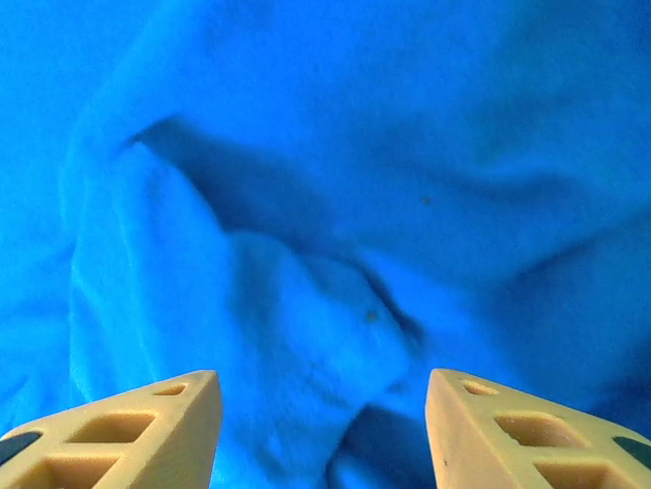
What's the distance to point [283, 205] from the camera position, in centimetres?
12.7
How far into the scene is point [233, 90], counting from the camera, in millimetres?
122
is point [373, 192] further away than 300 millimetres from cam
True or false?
False.
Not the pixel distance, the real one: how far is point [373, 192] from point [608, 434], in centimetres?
7.4
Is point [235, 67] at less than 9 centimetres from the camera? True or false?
False.
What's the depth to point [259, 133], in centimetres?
12.4
